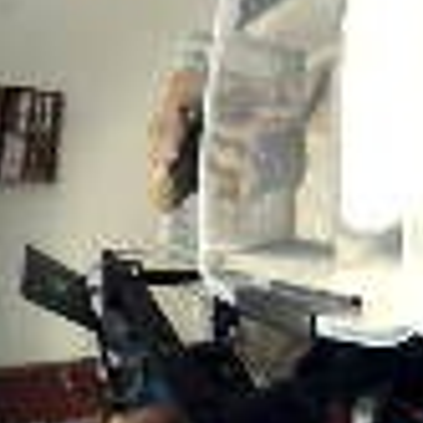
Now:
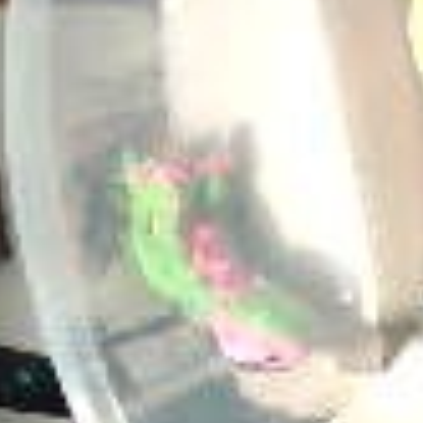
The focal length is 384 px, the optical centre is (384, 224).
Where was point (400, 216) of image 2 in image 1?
out of view
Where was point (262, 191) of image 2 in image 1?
out of view
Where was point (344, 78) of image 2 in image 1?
out of view
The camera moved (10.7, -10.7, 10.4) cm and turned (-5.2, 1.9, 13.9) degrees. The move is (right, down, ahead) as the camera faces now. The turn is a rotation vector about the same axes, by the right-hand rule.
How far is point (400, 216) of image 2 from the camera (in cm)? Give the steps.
In image 1: out of view, so can't triangulate
Estimated depth ≈ 23.0 cm
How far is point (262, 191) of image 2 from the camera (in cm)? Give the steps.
In image 1: out of view, so can't triangulate
Estimated depth ≈ 17.7 cm
